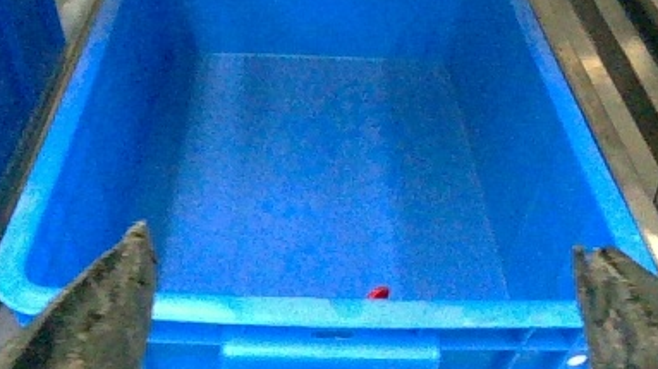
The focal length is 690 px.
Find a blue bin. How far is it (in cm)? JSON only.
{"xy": [334, 114], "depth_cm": 71.0}
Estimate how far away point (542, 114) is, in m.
0.48
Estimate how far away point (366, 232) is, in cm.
58.2
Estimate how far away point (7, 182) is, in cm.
60.3
